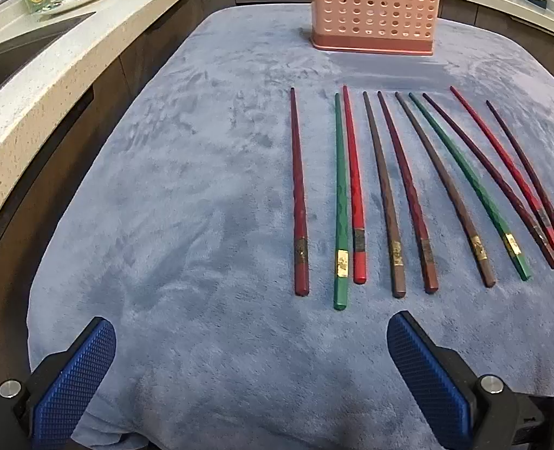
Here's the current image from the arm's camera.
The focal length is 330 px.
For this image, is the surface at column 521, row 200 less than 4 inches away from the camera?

no

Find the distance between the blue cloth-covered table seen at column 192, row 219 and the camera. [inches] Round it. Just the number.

9

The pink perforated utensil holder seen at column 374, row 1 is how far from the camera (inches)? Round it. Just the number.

14

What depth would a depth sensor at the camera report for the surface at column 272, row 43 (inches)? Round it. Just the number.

17

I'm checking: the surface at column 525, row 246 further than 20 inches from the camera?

no

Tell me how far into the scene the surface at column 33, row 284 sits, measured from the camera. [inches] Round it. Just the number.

8

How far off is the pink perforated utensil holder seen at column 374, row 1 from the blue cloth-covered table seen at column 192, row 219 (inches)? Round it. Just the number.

14

